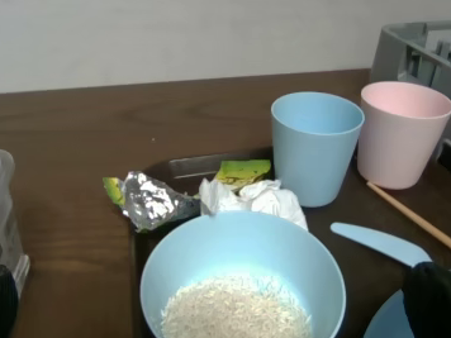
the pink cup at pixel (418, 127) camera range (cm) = 33.4
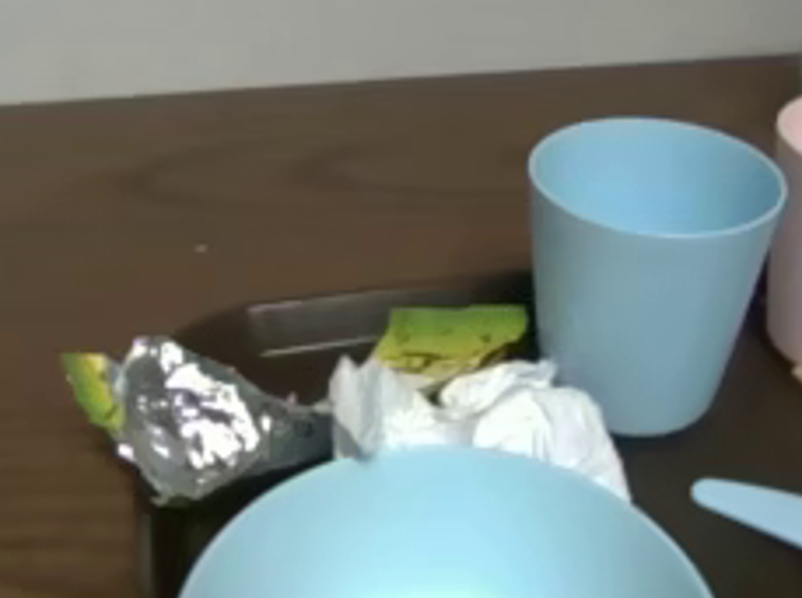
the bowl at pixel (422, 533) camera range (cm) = 28.5
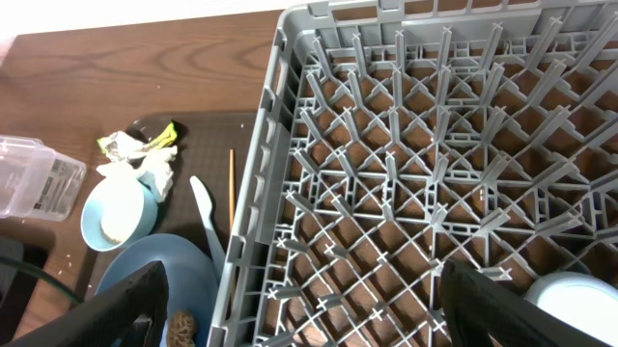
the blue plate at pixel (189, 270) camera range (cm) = 44.9
